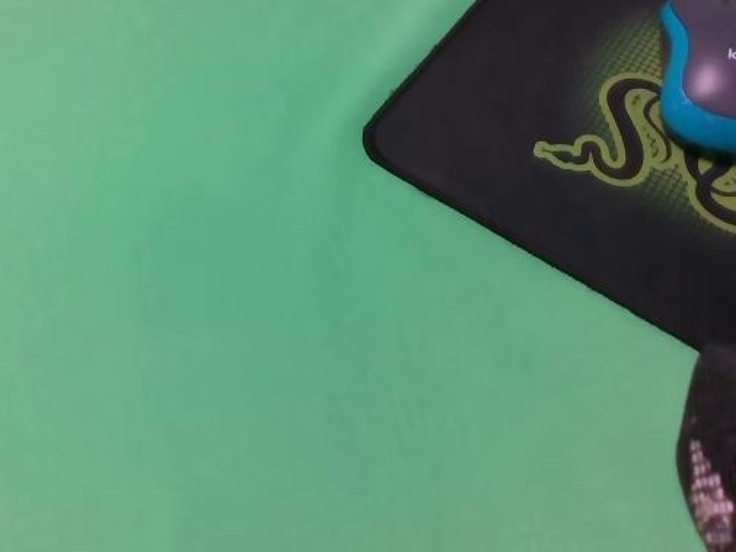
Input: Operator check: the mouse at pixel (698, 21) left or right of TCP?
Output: Pretty sure it's right.
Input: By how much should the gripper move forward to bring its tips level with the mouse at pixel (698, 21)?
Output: The mouse at pixel (698, 21) is 31.7 centimetres ahead.
